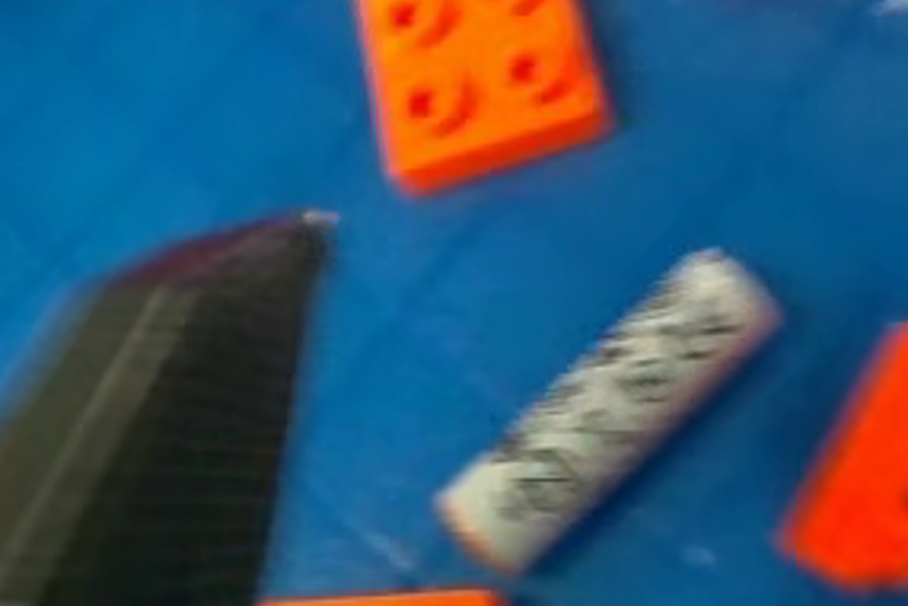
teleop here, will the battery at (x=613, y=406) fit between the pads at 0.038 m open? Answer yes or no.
Yes.
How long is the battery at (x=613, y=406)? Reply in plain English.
It measures roughly 0.050 m.
